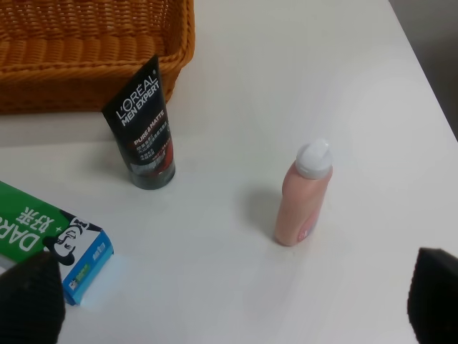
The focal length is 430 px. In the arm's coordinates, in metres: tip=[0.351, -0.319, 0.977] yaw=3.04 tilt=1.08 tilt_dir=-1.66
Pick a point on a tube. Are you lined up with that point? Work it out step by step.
Tube: at (143, 125)
Spot straight below the gripper: below the picture
Offset right in the picture ≈ -0.082 m
Offset up in the picture ≈ 0.223 m
Picture right, in the arm's axes = (cos(yaw), sin(yaw)) = (cos(3.04), sin(3.04)) = (-0.995, 0.101)
Picture up, in the arm's axes = (-sin(yaw), cos(yaw)) = (-0.101, -0.995)
Move = offset right * picture right + offset up * picture up = -0.082 * (-0.995, 0.101) + 0.223 * (-0.101, -0.995) = (0.059, -0.230) m
Goal = tip + move = (0.351, -0.319) + (0.059, -0.230) = (0.410, -0.549) m
Distance to move = sqrt(0.059^2 + (-0.230)^2) = 0.237 m
Lined up (within 0.02 m)? 0.237 >= 0.02, so no
